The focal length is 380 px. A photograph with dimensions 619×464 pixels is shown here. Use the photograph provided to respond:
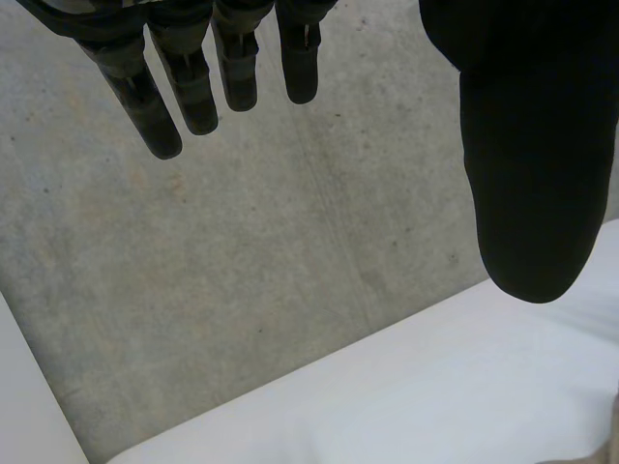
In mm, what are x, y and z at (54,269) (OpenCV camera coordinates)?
(-431, 57, 634)

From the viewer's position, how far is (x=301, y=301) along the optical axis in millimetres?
728

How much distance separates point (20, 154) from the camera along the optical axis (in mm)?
613

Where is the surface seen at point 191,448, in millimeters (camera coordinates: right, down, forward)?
(-191, 340, 601)

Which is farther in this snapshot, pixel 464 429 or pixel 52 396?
pixel 52 396

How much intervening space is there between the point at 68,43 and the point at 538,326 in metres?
0.870

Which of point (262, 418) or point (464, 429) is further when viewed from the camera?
point (262, 418)

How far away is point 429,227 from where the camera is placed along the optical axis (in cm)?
77.7

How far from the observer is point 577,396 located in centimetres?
42.1

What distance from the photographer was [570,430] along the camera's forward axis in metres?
0.386

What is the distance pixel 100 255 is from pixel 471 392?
2.021 feet

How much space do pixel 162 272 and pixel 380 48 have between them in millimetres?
586

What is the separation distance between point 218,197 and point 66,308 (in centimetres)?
31.9

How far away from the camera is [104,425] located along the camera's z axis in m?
0.667

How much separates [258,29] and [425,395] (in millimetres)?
662

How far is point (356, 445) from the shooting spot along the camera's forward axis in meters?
0.488

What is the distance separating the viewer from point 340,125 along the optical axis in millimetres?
722

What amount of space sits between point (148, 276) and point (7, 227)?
0.766ft

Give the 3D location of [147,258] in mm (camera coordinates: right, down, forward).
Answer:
(-286, 41, 664)

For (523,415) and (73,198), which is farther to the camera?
(73,198)

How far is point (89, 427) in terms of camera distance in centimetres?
66.1
